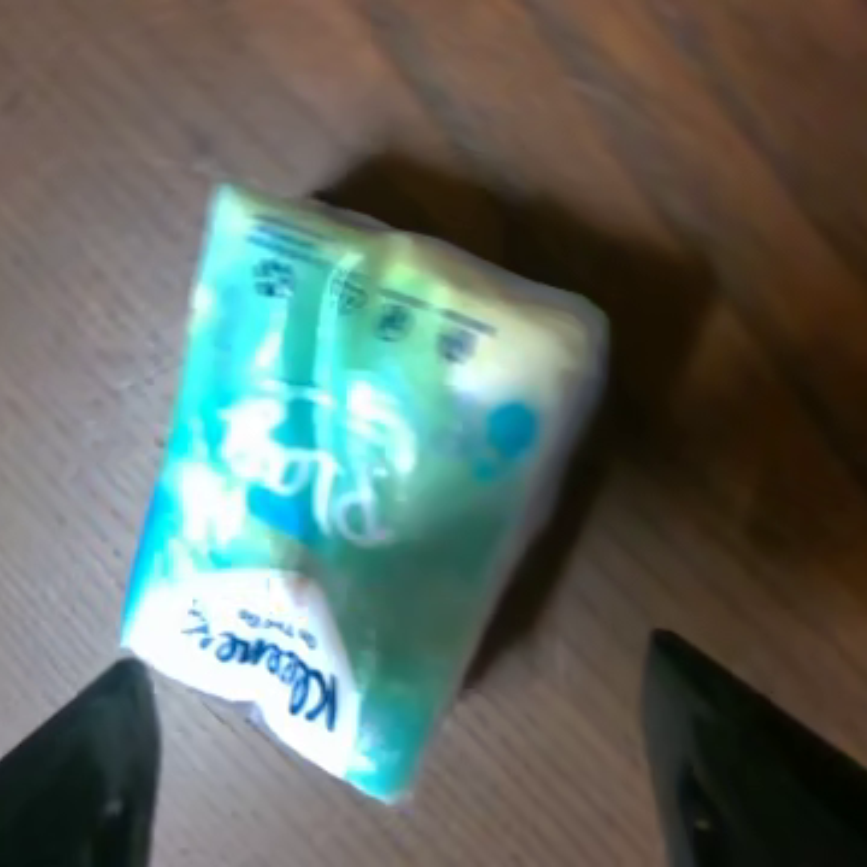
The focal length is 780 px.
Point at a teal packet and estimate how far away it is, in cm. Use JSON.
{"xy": [393, 369], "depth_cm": 8.6}
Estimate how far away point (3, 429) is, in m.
0.15
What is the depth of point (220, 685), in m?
0.10
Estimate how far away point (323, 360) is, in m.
0.09
